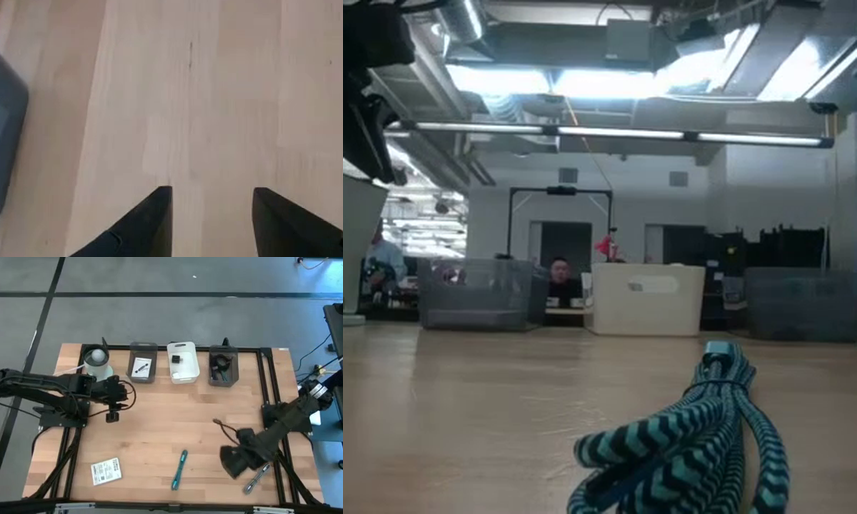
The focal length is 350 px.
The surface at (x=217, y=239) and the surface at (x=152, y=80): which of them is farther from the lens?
The surface at (x=152, y=80)

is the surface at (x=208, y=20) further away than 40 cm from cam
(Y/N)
N

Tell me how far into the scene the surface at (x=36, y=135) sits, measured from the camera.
Roughly 26.2 cm

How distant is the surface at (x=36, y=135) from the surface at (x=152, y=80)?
Roughly 9.5 cm

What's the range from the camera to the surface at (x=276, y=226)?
Roughly 8.2 cm

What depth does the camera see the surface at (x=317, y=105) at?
Roughly 24.5 cm

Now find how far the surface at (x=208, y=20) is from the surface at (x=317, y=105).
Roughly 10.3 cm

